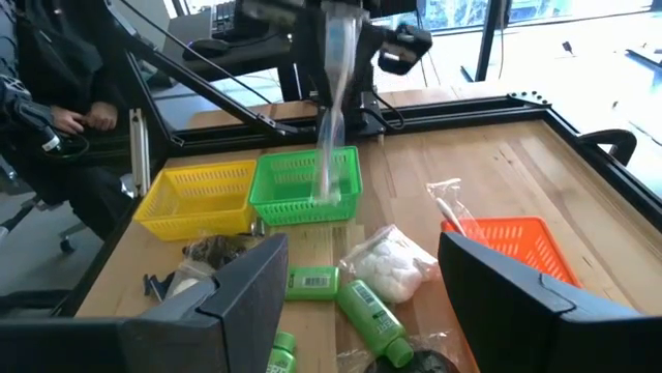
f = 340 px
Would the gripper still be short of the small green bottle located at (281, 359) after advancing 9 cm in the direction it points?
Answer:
Yep
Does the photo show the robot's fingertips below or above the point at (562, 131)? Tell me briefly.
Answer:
The robot's fingertips appear below the point at (562, 131) in the photo.
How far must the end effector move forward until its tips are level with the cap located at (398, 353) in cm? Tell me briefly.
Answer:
Roughly 13.4 cm.
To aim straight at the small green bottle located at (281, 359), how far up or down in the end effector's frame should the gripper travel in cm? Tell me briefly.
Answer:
About 20.7 cm down.
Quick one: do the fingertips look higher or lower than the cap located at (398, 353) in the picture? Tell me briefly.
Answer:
In the picture, the fingertips appear higher than the cap located at (398, 353).
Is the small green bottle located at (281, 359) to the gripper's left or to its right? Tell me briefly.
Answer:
The small green bottle located at (281, 359)? left.
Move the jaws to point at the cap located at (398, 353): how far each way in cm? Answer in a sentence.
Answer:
That's 4.5 cm to the right and 19.4 cm down.
